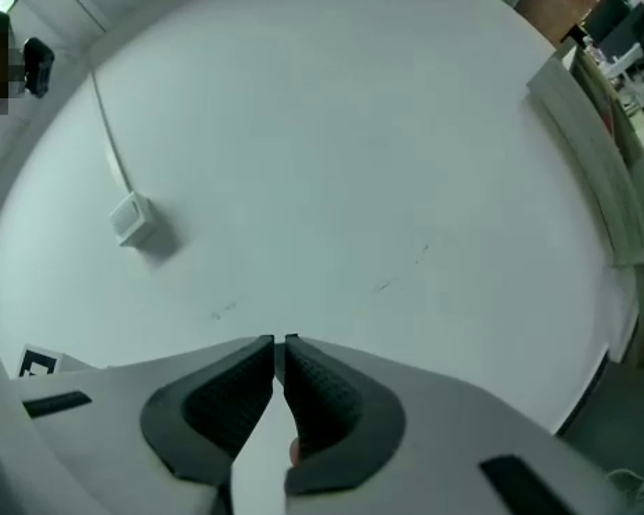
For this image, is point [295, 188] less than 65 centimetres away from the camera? Yes.
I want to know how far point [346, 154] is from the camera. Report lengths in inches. 14.6 inches.
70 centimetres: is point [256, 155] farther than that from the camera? No.
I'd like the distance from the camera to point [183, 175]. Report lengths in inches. 13.7 inches.
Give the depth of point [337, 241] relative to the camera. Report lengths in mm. 368 millimetres.
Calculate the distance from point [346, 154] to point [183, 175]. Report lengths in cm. 33.8 centimetres.
